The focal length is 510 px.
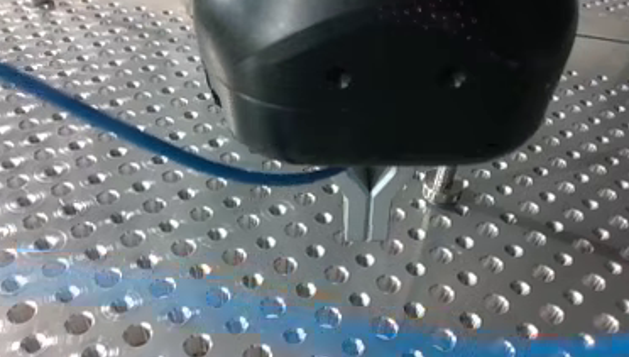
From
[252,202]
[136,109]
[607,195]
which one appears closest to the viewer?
[252,202]

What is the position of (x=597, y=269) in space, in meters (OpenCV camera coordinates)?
(0.115, 0.037, 0.205)

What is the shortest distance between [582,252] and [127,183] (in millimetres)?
195

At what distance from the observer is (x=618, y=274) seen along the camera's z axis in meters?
0.204

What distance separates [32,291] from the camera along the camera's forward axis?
178mm

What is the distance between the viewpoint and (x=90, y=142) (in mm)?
248

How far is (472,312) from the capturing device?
0.184 metres

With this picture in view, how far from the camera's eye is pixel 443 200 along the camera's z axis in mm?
230

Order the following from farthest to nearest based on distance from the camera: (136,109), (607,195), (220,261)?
(136,109)
(607,195)
(220,261)

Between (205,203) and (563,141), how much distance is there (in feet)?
0.635

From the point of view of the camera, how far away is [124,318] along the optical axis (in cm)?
17.1

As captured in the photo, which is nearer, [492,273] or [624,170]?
[492,273]

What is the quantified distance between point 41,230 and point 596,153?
26.7 cm

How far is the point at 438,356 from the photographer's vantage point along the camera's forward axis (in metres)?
0.169

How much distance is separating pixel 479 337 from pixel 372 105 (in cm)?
12.5

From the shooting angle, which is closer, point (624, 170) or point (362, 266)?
point (362, 266)

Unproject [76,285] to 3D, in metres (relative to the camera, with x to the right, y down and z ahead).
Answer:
(-0.083, 0.037, 0.181)

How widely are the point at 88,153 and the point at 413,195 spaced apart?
0.150 m

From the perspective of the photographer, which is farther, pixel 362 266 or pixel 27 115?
pixel 27 115

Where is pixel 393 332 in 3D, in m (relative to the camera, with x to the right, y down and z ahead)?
(0.027, 0.053, 0.175)

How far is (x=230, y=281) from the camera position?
0.613 ft

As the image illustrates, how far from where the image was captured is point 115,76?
0.295 meters

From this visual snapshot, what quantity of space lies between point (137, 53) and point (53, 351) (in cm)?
20.8
